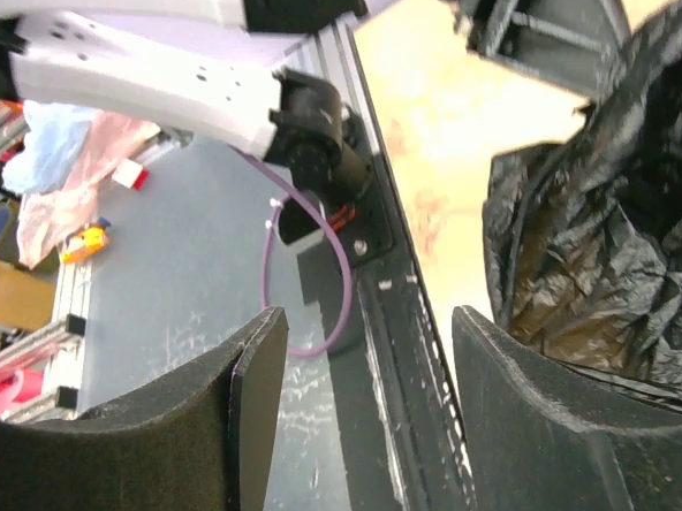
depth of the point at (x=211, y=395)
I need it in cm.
8.3 cm.
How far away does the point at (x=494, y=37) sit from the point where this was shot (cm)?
25.6 cm.
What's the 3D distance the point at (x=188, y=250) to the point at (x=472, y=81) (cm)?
42.3 cm.
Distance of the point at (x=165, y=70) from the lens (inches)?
16.2 in.
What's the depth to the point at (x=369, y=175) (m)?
0.550 m.
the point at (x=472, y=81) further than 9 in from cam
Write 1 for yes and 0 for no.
1
